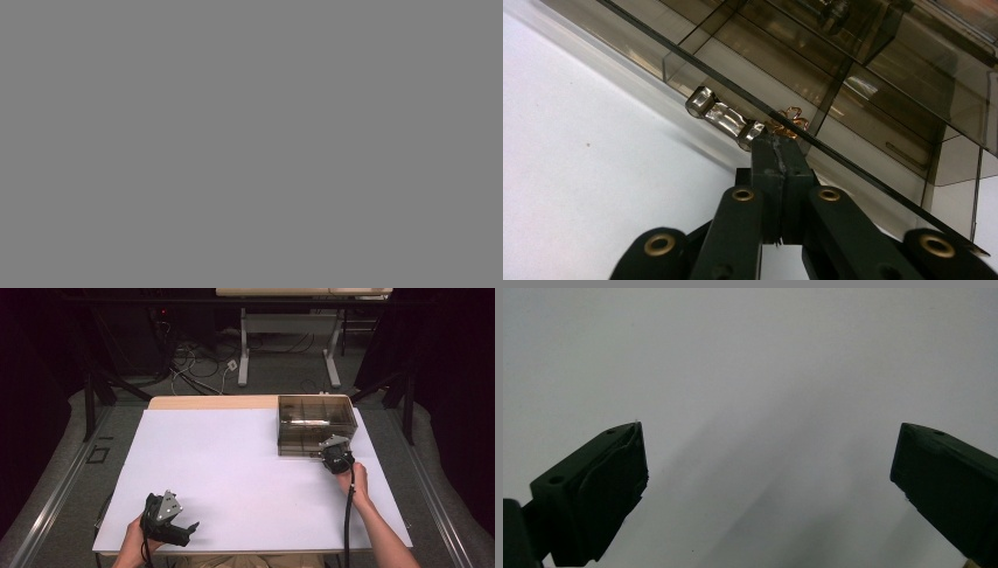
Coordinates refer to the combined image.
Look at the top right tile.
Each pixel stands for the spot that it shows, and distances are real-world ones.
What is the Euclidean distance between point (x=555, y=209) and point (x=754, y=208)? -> Roughly 8 cm.
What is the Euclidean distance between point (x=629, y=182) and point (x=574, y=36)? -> Roughly 8 cm.
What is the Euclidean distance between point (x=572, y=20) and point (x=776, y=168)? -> Roughly 12 cm.
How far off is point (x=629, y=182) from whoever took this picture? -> It's roughly 10 cm from the lens.
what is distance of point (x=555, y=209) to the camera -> That's 9 cm.
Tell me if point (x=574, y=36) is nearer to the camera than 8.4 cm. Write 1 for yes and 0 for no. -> 0
